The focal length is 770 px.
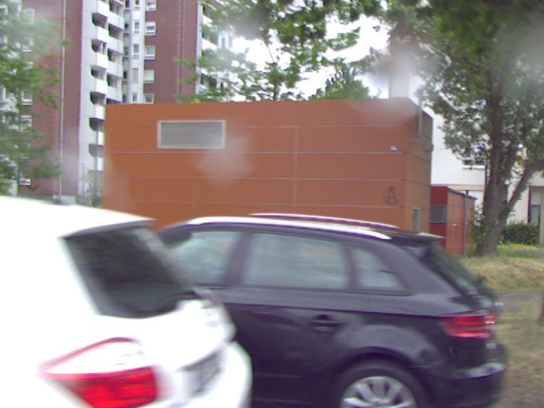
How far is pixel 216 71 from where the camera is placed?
2329 cm

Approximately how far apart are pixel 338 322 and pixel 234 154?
42.6ft

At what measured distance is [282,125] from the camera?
676 inches

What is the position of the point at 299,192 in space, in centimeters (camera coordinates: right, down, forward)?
(63, -26, 1701)

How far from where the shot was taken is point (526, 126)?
18.3m

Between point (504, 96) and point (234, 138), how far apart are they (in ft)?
20.0

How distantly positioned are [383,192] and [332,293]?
38.1ft

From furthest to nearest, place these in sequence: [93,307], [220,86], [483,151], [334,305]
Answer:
[220,86]
[483,151]
[334,305]
[93,307]

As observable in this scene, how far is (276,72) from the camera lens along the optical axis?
2051 centimetres

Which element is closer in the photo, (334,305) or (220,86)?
(334,305)

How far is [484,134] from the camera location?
1756 centimetres

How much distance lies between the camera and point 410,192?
16.4 meters

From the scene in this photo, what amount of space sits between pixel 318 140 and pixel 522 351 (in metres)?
9.90

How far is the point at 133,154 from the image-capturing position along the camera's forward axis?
1854 cm

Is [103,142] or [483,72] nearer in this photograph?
[483,72]

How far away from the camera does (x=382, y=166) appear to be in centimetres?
1635

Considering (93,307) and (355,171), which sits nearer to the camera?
(93,307)

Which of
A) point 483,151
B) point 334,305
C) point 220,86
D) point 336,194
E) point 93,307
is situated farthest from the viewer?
point 220,86

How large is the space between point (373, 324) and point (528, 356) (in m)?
3.26

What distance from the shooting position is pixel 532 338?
312 inches

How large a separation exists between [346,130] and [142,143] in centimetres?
503

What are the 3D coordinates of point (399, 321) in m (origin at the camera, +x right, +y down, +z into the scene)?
(0.80, 0.71, 4.78)

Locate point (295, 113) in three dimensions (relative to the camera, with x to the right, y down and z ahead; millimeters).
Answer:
(545, -1922, 17081)
